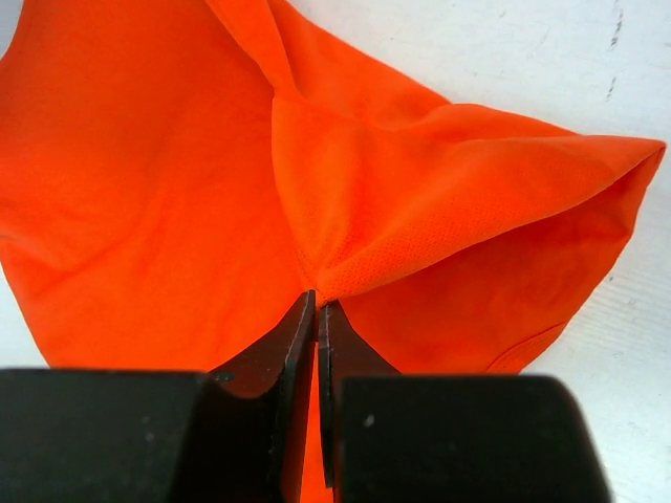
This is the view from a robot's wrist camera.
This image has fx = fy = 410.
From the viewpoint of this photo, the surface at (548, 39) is 258 mm away.
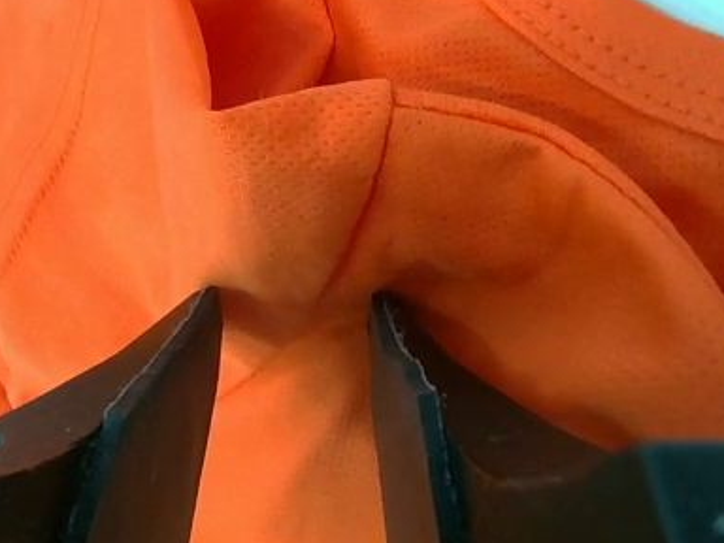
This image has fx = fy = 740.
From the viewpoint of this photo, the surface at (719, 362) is 103 mm away.
